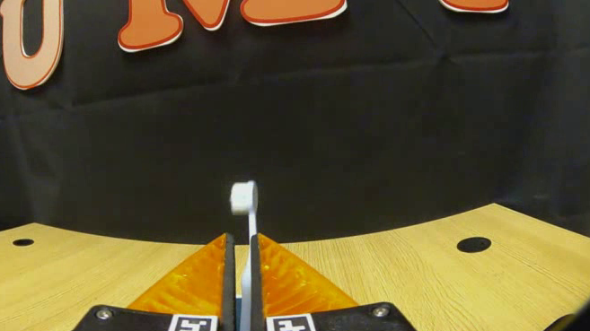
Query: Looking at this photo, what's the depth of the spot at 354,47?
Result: The depth is 37.1 cm.
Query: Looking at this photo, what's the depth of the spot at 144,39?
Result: The depth is 36.5 cm.
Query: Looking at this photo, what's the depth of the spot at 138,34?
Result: The depth is 36.2 cm.
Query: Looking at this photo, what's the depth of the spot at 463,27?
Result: The depth is 34.8 cm.
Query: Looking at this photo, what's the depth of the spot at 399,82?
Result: The depth is 39.0 cm.
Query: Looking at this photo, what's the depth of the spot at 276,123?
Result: The depth is 41.8 cm.
